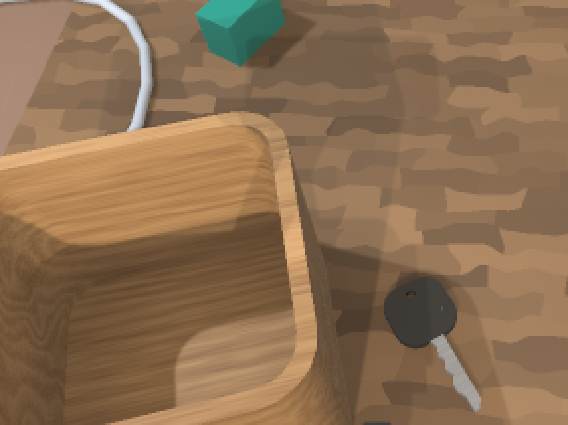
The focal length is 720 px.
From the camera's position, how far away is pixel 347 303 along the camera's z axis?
298 mm

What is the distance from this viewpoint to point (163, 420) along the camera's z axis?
0.648 ft

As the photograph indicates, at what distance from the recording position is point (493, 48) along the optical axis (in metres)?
0.356

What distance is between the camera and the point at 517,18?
1.195 feet

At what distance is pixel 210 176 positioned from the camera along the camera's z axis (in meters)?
0.270

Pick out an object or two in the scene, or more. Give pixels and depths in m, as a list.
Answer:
- key (428, 327): 0.281 m
- bin (131, 321): 0.310 m

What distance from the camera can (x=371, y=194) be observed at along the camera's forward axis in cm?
32.3
